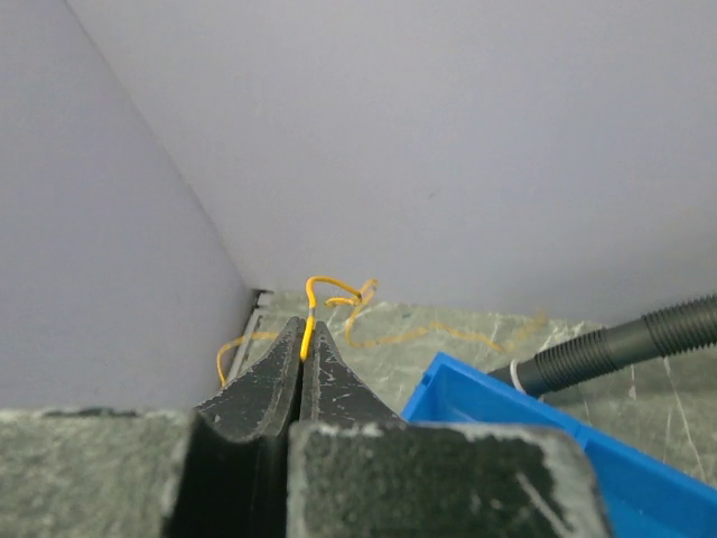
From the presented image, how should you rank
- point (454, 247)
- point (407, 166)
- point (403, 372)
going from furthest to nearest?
point (403, 372) → point (454, 247) → point (407, 166)

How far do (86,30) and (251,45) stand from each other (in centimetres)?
16.8

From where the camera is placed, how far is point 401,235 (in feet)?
1.996

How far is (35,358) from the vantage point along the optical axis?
415 mm

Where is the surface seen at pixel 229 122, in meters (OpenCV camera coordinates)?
(-0.142, -0.160, 0.522)

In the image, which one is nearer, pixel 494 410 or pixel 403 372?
pixel 494 410

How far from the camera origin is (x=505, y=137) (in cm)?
46.0

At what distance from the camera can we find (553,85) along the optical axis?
0.408 metres

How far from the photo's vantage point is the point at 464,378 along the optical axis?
20.36 inches

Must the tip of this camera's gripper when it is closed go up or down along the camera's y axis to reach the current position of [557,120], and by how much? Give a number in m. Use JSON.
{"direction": "up", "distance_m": 0.149}

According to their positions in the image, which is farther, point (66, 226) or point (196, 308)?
point (196, 308)

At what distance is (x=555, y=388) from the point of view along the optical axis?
21.23 inches

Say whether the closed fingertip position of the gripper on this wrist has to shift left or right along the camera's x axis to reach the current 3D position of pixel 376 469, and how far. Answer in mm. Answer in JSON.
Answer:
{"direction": "right", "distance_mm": 16}

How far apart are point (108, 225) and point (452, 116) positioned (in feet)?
1.195

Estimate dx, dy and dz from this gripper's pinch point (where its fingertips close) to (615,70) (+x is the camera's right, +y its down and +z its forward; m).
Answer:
(0.215, -0.174, 0.240)

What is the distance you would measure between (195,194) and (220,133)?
0.417 ft

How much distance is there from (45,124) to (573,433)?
55.9 centimetres

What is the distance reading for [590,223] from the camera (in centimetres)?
51.9

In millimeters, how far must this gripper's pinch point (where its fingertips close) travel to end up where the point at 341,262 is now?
535

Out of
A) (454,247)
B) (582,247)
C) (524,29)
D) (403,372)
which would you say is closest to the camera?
(524,29)

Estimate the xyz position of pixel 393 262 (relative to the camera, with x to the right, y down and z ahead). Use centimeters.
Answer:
(4.6, -0.8, 65.4)

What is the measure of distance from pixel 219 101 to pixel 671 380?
1.996 ft

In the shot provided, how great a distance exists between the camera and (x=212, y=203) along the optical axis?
645mm

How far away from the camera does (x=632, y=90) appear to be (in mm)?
398

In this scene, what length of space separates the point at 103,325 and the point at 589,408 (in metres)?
0.562

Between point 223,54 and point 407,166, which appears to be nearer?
point 223,54

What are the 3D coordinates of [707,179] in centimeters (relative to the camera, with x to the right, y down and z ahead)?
(31.0, -7.9, 44.7)
